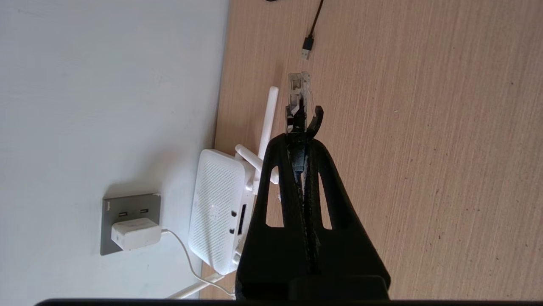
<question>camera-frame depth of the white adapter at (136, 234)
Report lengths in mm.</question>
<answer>about 415 millimeters</answer>
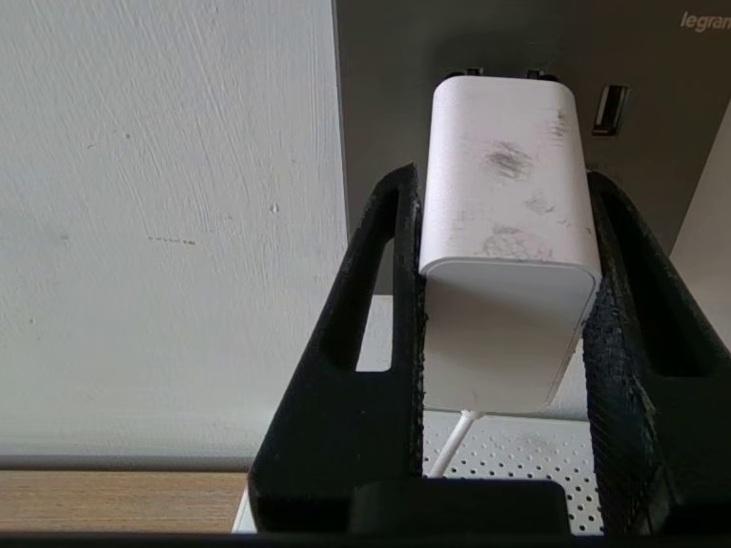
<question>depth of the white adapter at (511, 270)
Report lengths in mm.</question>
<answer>about 98 millimeters</answer>
